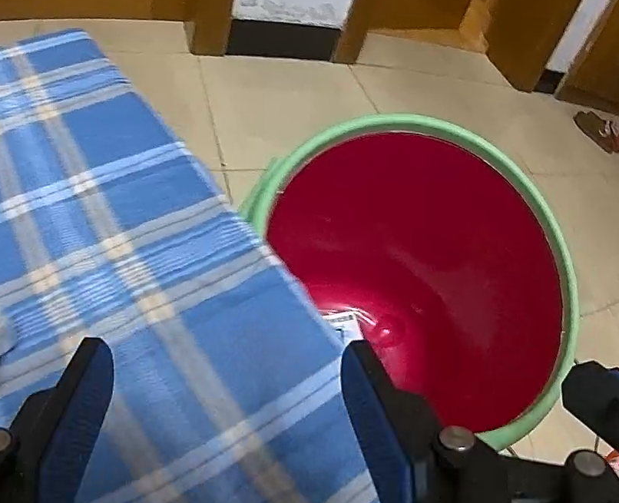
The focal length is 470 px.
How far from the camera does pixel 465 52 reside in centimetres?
185.0

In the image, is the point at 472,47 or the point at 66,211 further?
the point at 472,47

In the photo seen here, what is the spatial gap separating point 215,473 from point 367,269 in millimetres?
344

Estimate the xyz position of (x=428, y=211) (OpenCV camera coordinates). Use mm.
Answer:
(106, -34, 406)

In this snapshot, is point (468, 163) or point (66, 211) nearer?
point (66, 211)

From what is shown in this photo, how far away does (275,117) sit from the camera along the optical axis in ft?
3.90

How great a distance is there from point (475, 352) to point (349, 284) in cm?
15.9

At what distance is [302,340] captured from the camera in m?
0.21

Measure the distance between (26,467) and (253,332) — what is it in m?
0.14

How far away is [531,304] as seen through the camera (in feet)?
1.13

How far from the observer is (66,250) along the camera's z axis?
0.20 metres

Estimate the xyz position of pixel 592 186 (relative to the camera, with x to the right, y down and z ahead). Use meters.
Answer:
(1.061, -0.220, 1.514)

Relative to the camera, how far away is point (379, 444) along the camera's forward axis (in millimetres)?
91

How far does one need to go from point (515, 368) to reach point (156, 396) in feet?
0.90

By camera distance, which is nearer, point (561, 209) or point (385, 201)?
point (385, 201)

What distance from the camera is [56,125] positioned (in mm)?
242

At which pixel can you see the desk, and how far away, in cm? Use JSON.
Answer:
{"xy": [54, 210], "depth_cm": 20.8}

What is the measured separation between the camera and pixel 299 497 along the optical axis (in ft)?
0.55
